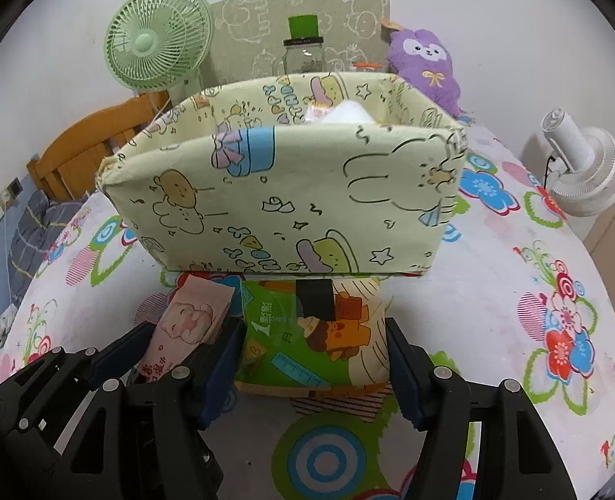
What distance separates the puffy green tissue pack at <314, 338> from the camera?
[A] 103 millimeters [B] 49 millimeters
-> A
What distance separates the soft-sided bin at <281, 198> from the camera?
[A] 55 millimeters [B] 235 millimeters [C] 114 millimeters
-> C
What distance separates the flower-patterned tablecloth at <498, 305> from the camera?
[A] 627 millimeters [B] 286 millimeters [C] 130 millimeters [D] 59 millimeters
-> C
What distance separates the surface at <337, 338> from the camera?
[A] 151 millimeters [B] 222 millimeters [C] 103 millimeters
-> C
